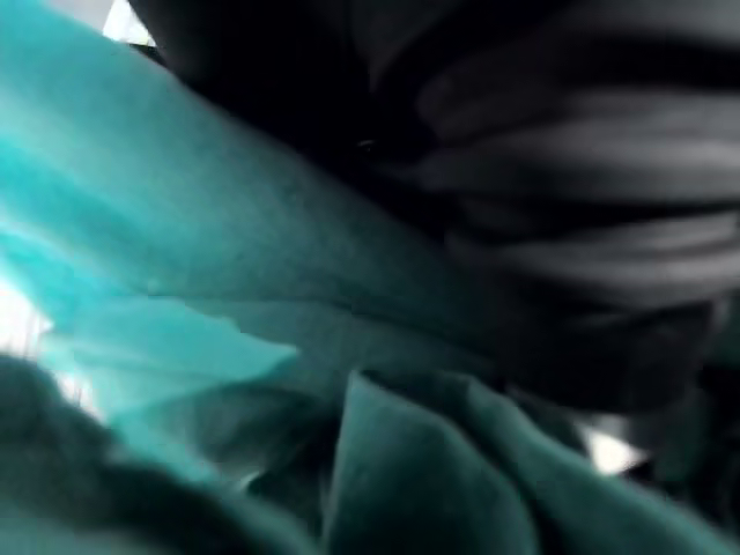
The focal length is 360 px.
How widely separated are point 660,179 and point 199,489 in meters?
0.100

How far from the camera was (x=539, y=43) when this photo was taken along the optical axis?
6.5 cm

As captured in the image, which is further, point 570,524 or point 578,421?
point 578,421

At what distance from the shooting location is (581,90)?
0.223ft

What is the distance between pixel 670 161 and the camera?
0.070 metres

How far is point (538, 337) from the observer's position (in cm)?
7.8

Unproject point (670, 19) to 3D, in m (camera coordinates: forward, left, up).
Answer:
(0.083, -0.068, 0.065)

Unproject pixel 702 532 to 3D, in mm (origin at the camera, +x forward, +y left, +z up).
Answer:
(52, -48, -34)

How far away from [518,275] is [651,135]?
0.117 feet

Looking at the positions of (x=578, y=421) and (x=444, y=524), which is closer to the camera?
(x=444, y=524)

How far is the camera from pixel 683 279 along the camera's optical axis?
74 mm

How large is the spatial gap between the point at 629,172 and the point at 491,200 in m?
0.027

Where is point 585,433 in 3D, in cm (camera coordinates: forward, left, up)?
(7.8, -4.5, -2.9)

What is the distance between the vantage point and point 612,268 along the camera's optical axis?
0.068 meters

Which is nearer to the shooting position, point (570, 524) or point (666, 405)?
point (570, 524)

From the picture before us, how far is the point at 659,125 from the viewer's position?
68 millimetres

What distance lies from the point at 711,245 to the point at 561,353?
0.039m

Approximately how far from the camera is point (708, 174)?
2.79 inches

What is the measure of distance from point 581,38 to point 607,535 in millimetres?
80

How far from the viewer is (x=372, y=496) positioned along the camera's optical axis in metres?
0.058

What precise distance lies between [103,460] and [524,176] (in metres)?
0.088
